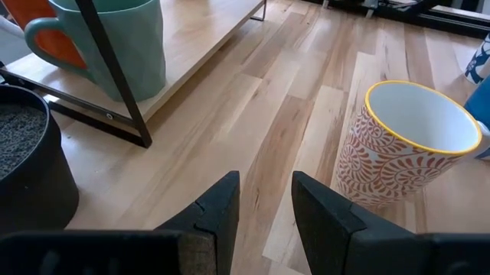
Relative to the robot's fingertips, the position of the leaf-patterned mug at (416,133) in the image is higher.
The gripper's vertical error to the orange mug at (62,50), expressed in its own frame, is 5.6 cm up.
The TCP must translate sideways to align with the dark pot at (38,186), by 15.9 cm to the left.
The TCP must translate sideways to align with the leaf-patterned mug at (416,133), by 15.0 cm to the right.
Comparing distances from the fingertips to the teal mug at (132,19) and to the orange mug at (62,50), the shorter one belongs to the teal mug.
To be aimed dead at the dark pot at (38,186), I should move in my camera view down.
